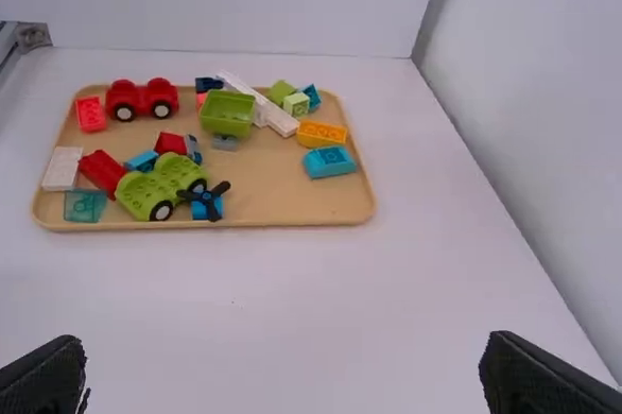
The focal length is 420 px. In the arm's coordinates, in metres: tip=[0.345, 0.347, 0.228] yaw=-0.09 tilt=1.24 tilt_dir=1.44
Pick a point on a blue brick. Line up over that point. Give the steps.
Blue brick: at (329, 161)
Where the gripper would land: below the picture
Error right in the picture ~ 0.080 m
Error up in the picture ~ 0.360 m
Picture right, in the arm's axes = (cos(yaw), sin(yaw)) = (cos(-0.09), sin(-0.09)) = (0.996, -0.090)
Picture up, in the arm's axes = (-sin(yaw), cos(yaw)) = (0.090, 0.996)
Move = error right * picture right + error up * picture up = 0.080 * (0.996, -0.090) + 0.360 * (0.090, 0.996) = (0.112, 0.351) m
Goal = tip + move = (0.345, 0.347) + (0.112, 0.351) = (0.457, 0.698) m
Distance to move = sqrt(0.112**2 + 0.351**2) = 0.368 m
Lined up before the move (within 0.02 m)? 0.368 >= 0.02, so no
